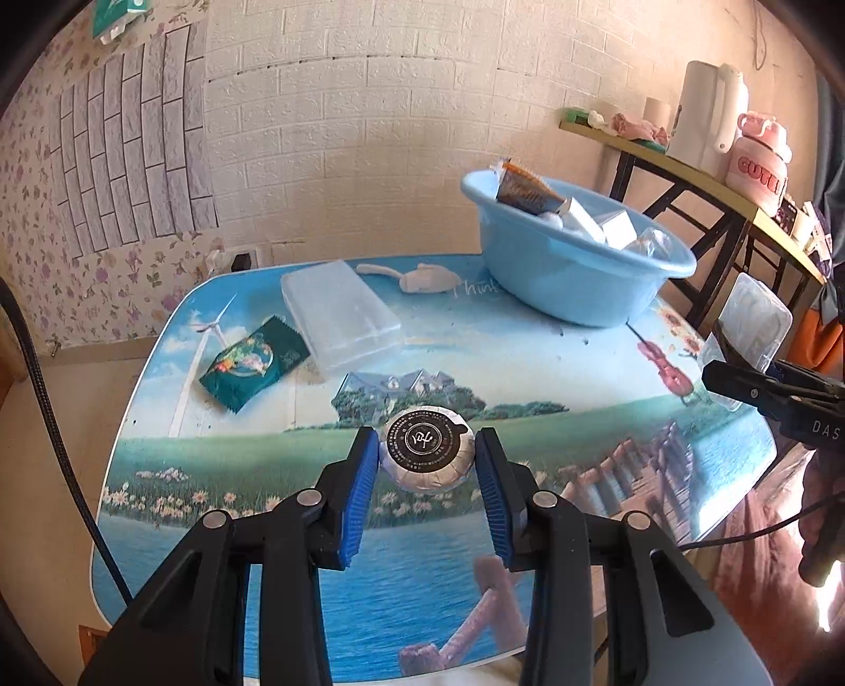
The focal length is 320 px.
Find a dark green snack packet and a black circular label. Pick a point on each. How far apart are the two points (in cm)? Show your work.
Dark green snack packet: pixel (251, 365), depth ≈ 19.6 cm
Black circular label: pixel (423, 439), depth ≈ 12.1 cm
Gap across the image ≈ 11.9 cm
Depth gap = 19.6 - 12.1 = 7.5 cm
Straight-line distance = sqrt(gap across the image^2 + depth gap^2) = sqrt(11.9^2 + 7.5^2) = 14.1 cm
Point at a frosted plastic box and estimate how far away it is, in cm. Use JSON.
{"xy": [344, 322], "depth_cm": 20.6}
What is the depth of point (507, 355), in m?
0.239
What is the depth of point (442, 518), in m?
0.146
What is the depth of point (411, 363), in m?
0.225
